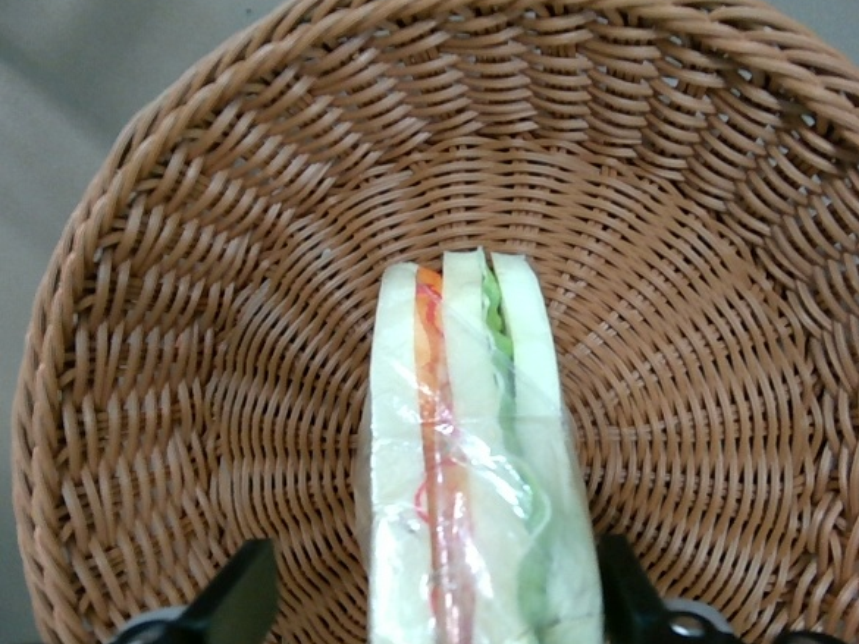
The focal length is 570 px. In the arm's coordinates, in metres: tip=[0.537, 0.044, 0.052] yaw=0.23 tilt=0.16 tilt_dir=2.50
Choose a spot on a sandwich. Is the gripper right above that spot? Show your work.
Sandwich: pixel (472, 461)
Going straight down, the gripper lands at: (432, 520)
Gap right in the image ≈ 0.015 m
Gap up in the image ≈ 0.025 m
Image right, in the arm's axes = (cos(yaw), sin(yaw)) = (cos(0.23), sin(0.23)) = (0.974, 0.228)
Image up, in the arm's axes = (-sin(yaw), cos(yaw)) = (-0.228, 0.974)
Move = gap right · image right + gap up · image up = 0.015 · (0.974, 0.228) + 0.025 · (-0.228, 0.974) = (0.009, 0.028) m
Goal = tip + move = (0.537, 0.044) + (0.009, 0.028) = (0.546, 0.072) m
Distance to move = √(0.009² + 0.028²) = 0.029 m
Lined up (within 0.02 m)? 0.029 ≥ 0.02, so no
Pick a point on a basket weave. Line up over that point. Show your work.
Basket weave: pixel (707, 273)
Going straight down, the gripper lands at: (432, 520)
Gap right in the image ≈ 0.089 m
Gap up in the image ≈ 0.072 m
Image right, in the arm's axes = (cos(yaw), sin(yaw)) = (cos(0.23), sin(0.23)) = (0.974, 0.228)
Image up, in the arm's axes = (-sin(yaw), cos(yaw)) = (-0.228, 0.974)
Move = gap right · image right + gap up · image up = 0.089 · (0.974, 0.228) + 0.072 · (-0.228, 0.974) = (0.070, 0.090) m
Goal = tip + move = (0.537, 0.044) + (0.070, 0.090) = (0.607, 0.134) m
Distance to move = √(0.070² + 0.090²) = 0.114 m
Lined up before moving (within 0.02 m)? 0.114 ≥ 0.02, so no
